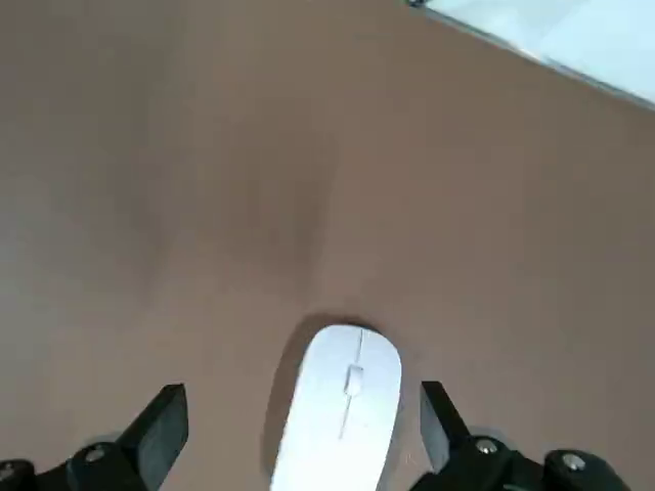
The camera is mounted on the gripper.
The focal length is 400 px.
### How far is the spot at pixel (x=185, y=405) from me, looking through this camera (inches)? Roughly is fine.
Around 5 inches

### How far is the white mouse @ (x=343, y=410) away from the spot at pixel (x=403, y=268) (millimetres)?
Around 88 millimetres

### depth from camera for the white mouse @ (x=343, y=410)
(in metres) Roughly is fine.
Around 0.21 metres

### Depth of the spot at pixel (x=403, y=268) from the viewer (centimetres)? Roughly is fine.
Around 24 centimetres

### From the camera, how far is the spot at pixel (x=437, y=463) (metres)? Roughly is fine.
Around 0.11 metres

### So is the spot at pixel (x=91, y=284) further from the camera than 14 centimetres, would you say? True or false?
True

